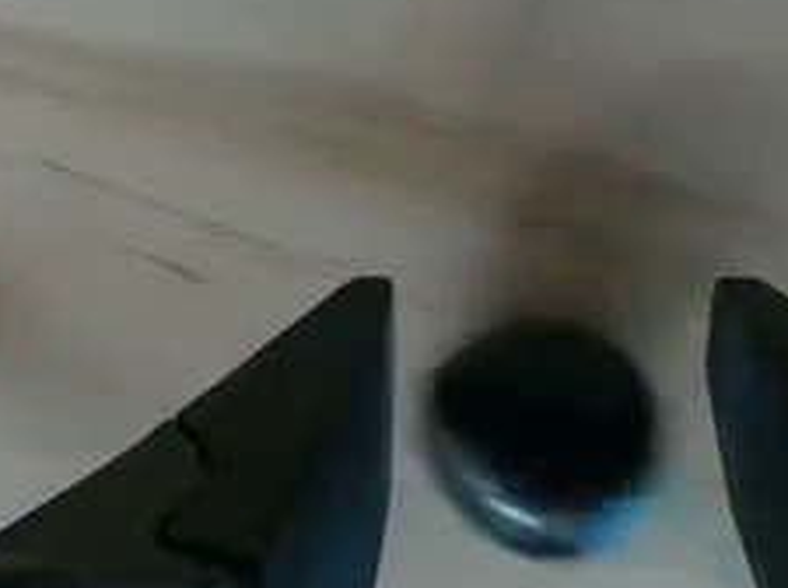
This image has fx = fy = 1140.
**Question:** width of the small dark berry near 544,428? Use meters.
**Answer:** 0.024 m

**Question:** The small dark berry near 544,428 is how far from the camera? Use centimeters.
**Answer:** 11.7 cm

